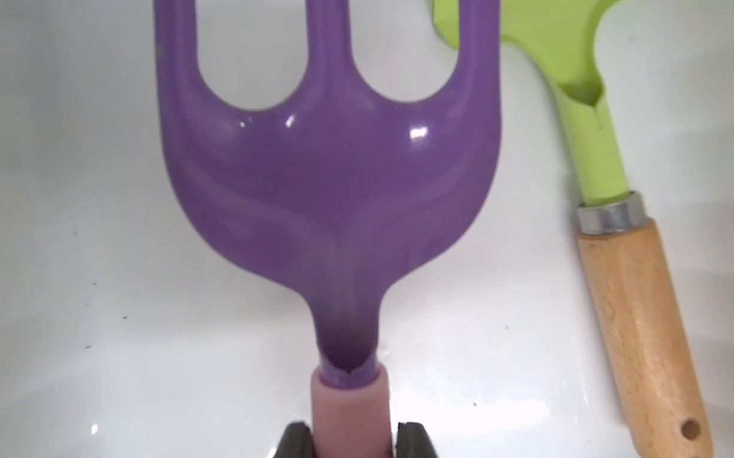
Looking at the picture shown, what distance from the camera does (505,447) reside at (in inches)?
5.94

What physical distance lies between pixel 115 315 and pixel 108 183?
0.042 meters

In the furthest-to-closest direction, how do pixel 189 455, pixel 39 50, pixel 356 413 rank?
pixel 189 455 → pixel 39 50 → pixel 356 413

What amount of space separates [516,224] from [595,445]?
0.084 meters

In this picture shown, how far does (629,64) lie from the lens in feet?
0.446

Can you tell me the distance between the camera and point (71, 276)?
13.1 centimetres

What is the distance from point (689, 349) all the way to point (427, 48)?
124mm

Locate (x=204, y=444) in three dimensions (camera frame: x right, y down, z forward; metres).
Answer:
(-0.058, 0.071, 0.143)

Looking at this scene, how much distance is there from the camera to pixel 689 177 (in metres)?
0.134

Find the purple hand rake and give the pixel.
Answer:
(331, 184)

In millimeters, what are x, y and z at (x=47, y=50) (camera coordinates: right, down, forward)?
(-102, -53, 123)

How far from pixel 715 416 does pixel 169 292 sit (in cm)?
19.0

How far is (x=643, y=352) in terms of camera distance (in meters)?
0.130

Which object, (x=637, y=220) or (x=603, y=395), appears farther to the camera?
(x=603, y=395)

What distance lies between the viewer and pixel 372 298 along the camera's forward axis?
0.255 ft

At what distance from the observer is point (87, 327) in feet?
0.440

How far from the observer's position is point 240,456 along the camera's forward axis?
145 millimetres

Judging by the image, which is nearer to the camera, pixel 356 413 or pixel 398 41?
pixel 356 413
